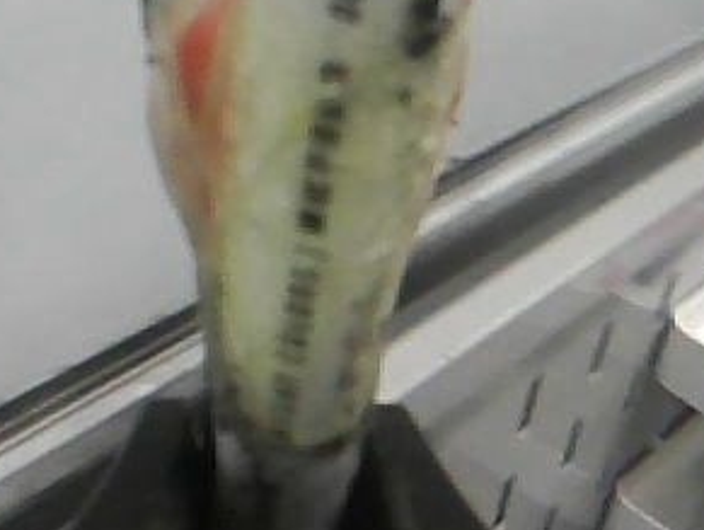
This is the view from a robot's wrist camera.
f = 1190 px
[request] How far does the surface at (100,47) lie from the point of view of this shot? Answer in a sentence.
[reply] The surface at (100,47) sits 0.161 metres from the camera.
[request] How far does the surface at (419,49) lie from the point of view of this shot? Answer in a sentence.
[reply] The surface at (419,49) sits 0.079 metres from the camera.
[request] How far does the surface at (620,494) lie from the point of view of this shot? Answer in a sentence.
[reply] The surface at (620,494) sits 0.479 metres from the camera.
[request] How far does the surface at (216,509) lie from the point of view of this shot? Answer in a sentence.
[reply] The surface at (216,509) sits 0.106 metres from the camera.
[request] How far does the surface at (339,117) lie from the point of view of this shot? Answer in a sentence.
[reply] The surface at (339,117) sits 0.080 metres from the camera.
